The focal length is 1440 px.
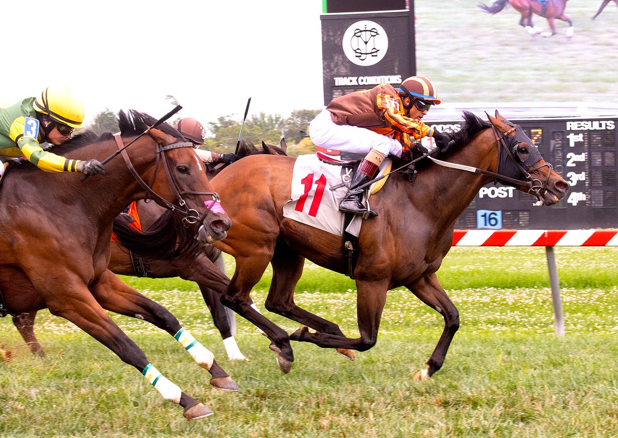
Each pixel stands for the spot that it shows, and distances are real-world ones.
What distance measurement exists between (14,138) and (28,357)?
3.18 metres

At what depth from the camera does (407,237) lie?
31.3 ft

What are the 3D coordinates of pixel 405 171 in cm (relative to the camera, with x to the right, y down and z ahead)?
(67, -33, 996)

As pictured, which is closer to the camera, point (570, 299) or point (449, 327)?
point (449, 327)

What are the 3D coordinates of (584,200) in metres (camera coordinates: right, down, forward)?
(3.26, -0.22, 17.02)

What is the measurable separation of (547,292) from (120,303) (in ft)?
31.6

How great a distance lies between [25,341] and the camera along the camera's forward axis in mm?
11164

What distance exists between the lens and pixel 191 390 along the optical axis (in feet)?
28.8

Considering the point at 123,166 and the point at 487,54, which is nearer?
the point at 123,166

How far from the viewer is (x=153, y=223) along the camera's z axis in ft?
33.5

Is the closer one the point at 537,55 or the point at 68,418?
the point at 68,418

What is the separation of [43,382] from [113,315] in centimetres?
752

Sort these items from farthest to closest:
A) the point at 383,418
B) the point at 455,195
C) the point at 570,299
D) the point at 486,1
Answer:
the point at 486,1, the point at 570,299, the point at 455,195, the point at 383,418

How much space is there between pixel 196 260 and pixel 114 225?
4.76 ft

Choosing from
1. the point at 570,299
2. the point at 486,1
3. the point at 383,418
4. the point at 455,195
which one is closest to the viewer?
the point at 383,418

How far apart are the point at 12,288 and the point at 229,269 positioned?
1312 centimetres

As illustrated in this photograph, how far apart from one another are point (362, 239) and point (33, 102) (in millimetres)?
2546

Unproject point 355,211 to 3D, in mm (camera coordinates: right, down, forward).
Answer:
(308, -49, 9500)

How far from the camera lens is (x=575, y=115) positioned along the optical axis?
22.5 metres

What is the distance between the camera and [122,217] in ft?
33.9

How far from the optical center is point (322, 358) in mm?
10812

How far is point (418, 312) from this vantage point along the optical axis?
51.2 feet

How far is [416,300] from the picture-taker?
17.0m
